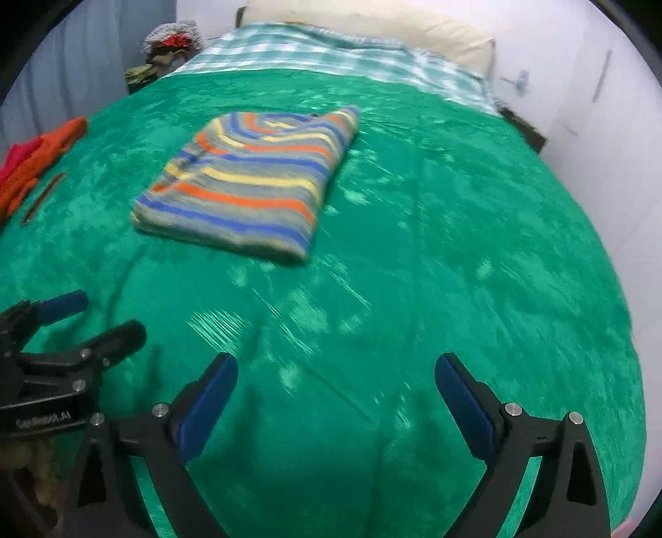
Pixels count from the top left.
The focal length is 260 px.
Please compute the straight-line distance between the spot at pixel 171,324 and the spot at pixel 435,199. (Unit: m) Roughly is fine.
About 0.26 m.

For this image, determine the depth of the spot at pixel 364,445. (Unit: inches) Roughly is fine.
About 5 in.

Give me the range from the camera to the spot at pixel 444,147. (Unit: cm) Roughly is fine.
About 32 cm.

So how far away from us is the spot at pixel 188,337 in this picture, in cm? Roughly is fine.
About 14 cm.

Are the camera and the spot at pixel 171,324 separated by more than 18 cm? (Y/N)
N.

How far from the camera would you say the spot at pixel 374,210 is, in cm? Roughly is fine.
About 22 cm.

